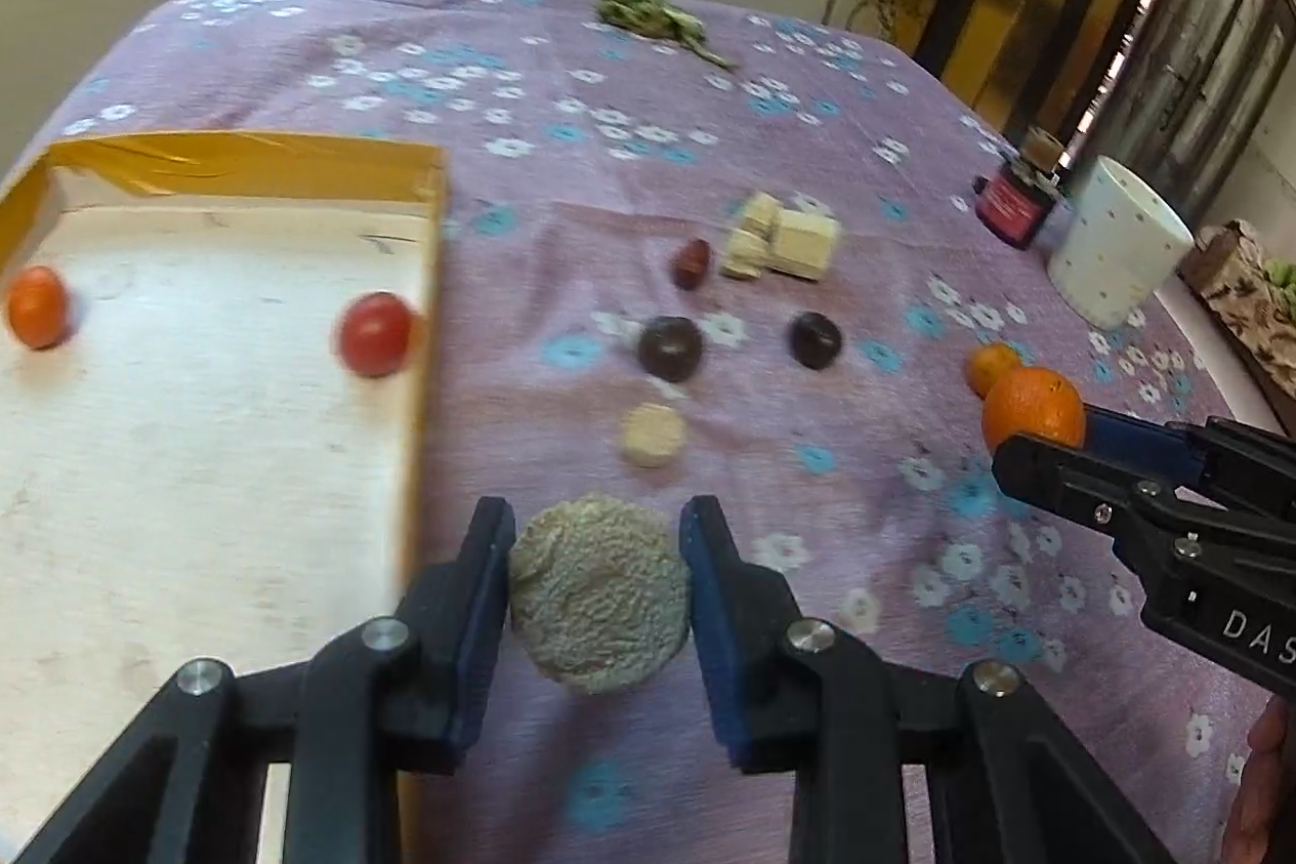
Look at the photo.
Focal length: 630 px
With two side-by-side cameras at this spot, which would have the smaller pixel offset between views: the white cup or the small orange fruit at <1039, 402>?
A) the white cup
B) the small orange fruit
A) the white cup
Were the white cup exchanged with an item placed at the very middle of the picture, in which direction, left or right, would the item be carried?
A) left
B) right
B) right
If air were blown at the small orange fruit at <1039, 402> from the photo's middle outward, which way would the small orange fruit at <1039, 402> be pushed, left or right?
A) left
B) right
B) right
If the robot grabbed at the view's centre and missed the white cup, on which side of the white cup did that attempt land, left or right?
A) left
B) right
A) left
